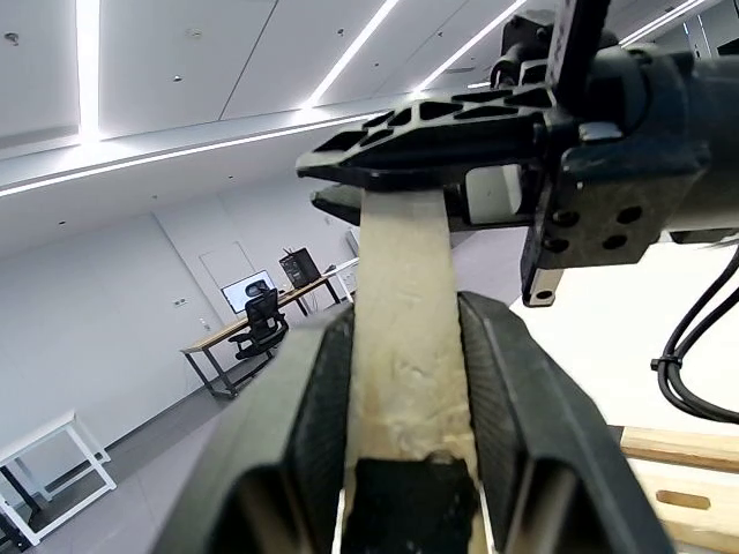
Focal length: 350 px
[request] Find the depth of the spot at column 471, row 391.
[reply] It's 7.7 cm away.
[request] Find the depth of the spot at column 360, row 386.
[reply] It's 8.0 cm away.
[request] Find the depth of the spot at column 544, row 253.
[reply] It's 12.5 cm away.
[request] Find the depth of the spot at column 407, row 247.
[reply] It's 10.2 cm away.
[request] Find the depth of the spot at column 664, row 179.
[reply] It's 10.9 cm away.
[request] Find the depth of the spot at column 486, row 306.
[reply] It's 7.9 cm away.
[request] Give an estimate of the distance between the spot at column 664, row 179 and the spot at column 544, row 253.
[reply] 4.0 cm or so.
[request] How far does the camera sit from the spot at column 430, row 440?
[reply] 7.2 cm or so.
